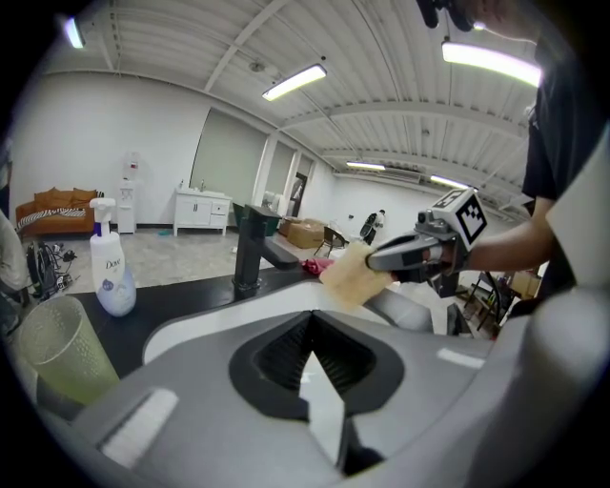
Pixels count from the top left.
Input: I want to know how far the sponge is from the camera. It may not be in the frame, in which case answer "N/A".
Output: 0.21m or so.
